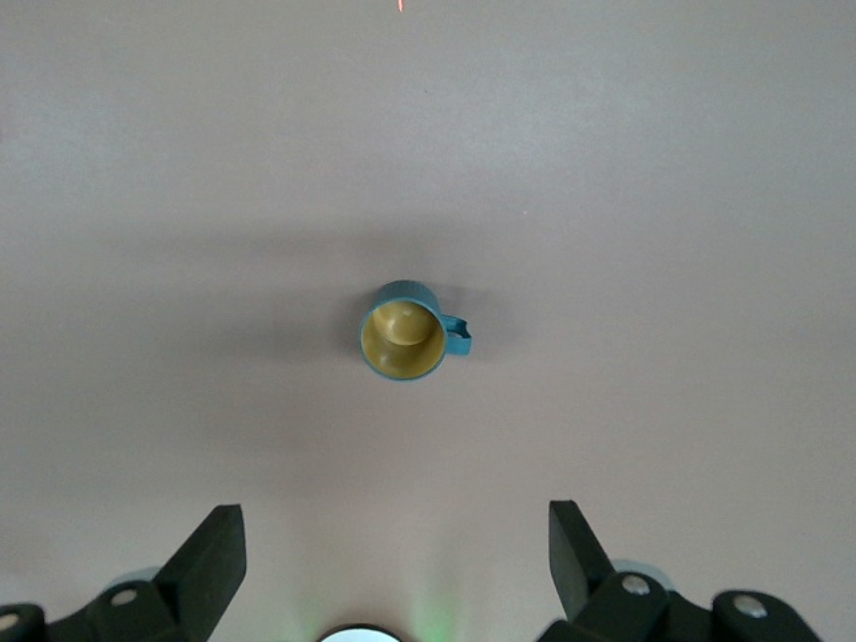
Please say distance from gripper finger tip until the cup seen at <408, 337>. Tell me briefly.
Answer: The gap is 407 millimeters.
